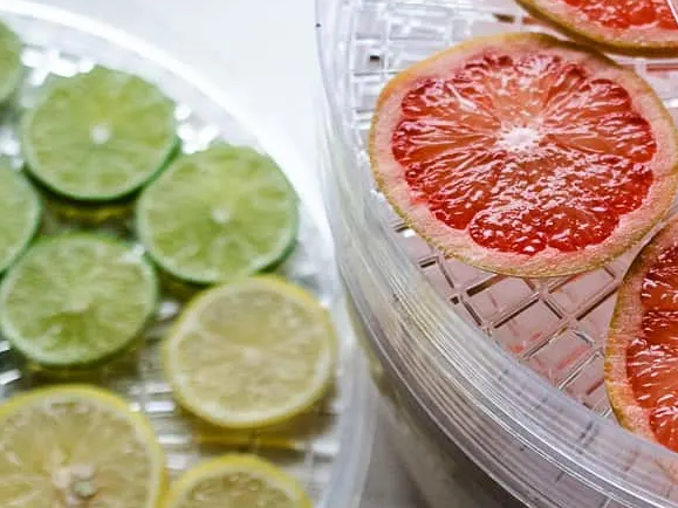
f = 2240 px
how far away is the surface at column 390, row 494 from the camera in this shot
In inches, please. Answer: 25.5 in
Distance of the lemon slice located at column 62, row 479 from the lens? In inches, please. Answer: 24.5 in
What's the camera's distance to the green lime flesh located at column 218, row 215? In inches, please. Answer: 26.3 in
